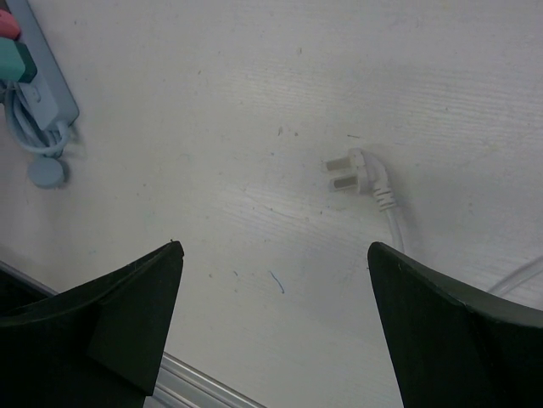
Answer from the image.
Operator: how far to the socket near column 52, row 104 from the fingertips
Reply in plain English.
Robot: The gap between the jaw tips and the socket near column 52, row 104 is about 36.3 centimetres.
Operator: To get my fingers lined up with the teal plug near column 18, row 67, which way and how far do I move sideways? Reply in plain English.
Robot: To line the gripper up with the teal plug near column 18, row 67, it needs to move 28.2 centimetres to the left.
Operator: What's the forward offset of the teal plug near column 18, row 67 from the fingertips along the tool axis? Reply in plain English.
Robot: Along the gripper's pointing direction, the teal plug near column 18, row 67 lies ahead of the fingertips by 26.6 centimetres.
